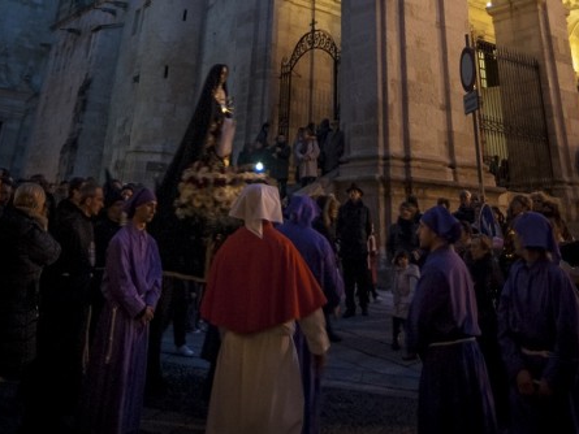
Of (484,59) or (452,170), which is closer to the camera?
(452,170)

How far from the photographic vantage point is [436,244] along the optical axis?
8.92 ft

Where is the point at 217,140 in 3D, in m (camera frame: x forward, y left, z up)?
(4.60, 0.79, 0.83)

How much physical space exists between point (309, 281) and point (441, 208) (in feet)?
3.58

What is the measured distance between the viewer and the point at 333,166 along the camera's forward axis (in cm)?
1050

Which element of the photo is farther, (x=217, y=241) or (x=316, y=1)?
(x=316, y=1)

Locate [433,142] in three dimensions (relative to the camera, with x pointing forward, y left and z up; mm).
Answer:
(9883, -3339, 1732)

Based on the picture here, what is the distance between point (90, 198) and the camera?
3.24 metres

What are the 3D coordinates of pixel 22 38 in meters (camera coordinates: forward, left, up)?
(25.70, 16.63, 11.14)

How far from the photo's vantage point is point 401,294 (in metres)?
5.09

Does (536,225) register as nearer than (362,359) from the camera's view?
Yes

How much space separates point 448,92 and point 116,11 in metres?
19.1

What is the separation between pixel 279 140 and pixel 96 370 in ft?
29.3

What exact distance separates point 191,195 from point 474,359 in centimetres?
275

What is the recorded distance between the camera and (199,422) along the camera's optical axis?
3083 millimetres

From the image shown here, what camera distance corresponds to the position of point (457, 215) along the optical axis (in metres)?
7.09

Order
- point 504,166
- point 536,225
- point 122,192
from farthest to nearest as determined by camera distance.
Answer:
point 504,166 > point 122,192 > point 536,225

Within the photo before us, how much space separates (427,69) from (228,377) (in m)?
9.79

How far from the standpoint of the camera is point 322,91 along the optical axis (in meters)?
14.9

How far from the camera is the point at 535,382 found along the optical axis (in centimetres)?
244

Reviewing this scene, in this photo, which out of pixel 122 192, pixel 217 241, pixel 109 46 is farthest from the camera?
pixel 109 46

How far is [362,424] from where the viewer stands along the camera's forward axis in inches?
123

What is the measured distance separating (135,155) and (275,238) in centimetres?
1527
